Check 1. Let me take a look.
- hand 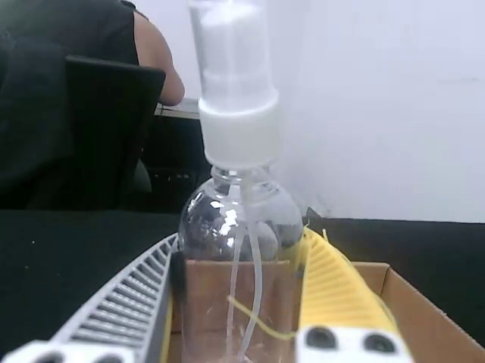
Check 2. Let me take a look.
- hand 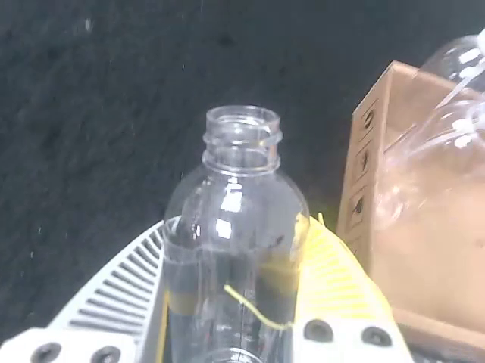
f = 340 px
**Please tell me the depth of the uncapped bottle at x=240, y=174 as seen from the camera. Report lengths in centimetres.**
9.5 centimeters

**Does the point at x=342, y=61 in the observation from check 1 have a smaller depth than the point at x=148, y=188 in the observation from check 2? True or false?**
false

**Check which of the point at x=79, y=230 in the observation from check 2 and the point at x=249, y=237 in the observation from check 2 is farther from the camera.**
the point at x=79, y=230 in the observation from check 2

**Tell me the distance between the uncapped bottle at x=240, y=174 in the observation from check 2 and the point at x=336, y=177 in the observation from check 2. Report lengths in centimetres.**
18.0 centimeters

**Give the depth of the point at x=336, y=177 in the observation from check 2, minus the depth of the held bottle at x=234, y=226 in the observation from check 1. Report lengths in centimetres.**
15.5 centimeters

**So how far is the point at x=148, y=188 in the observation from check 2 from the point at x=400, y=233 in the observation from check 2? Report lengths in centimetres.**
17.8 centimeters

